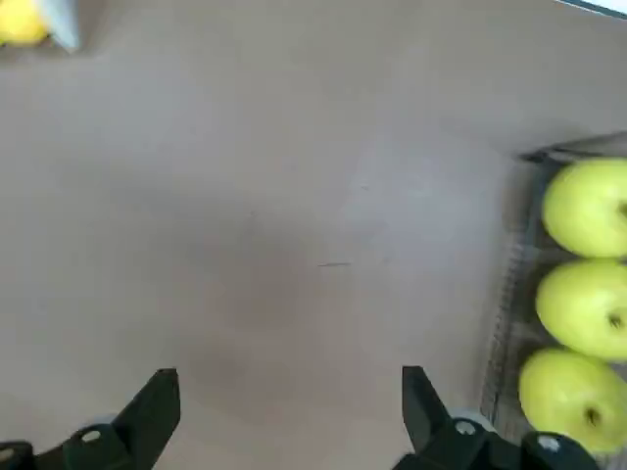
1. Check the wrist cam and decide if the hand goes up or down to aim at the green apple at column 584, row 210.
up
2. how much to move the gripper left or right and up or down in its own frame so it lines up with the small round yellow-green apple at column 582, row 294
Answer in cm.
right 28.8 centimetres, then down 3.3 centimetres
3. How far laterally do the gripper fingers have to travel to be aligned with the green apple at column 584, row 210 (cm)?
right 28.5 centimetres
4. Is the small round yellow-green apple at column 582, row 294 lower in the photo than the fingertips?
no
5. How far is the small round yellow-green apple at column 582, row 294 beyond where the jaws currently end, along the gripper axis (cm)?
23.8 centimetres
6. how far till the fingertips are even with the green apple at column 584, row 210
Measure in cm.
24.1 centimetres
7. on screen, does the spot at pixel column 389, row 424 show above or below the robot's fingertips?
below
